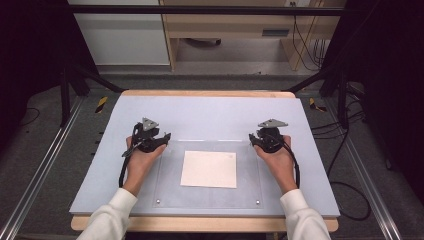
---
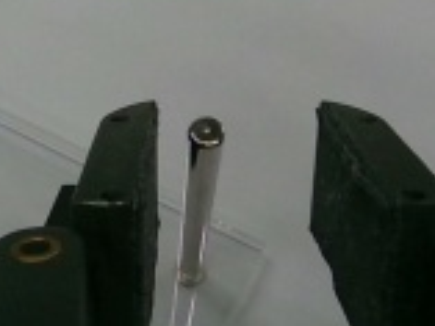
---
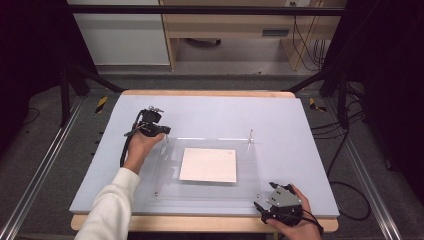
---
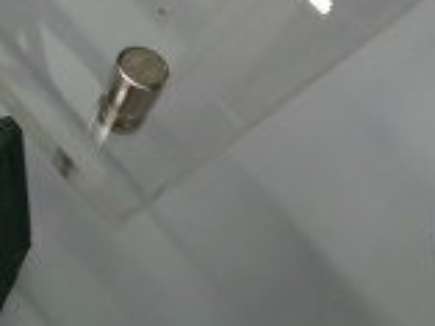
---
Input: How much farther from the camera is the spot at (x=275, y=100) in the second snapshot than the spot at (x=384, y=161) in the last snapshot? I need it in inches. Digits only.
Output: 1.5
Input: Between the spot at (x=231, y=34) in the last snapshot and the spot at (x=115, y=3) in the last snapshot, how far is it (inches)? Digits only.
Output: 1.2
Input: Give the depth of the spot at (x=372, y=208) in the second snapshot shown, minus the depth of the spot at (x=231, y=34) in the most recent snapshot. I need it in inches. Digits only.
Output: -2.7
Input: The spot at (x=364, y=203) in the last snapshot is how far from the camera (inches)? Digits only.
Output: 5.5
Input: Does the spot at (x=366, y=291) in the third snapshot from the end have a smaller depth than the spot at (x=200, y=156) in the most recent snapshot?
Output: Yes.
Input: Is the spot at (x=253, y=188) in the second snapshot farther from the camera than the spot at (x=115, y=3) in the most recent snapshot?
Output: Yes.
